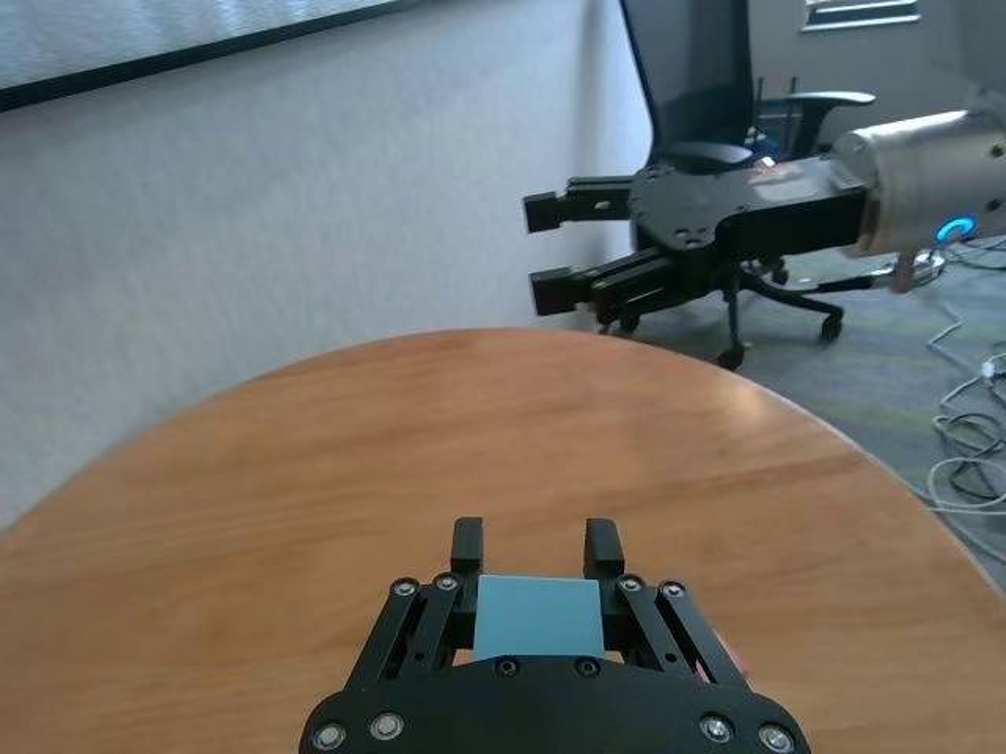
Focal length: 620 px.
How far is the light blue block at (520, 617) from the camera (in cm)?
13.0
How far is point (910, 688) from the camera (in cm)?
26.2
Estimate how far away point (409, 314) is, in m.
0.88
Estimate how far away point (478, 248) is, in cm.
105.3
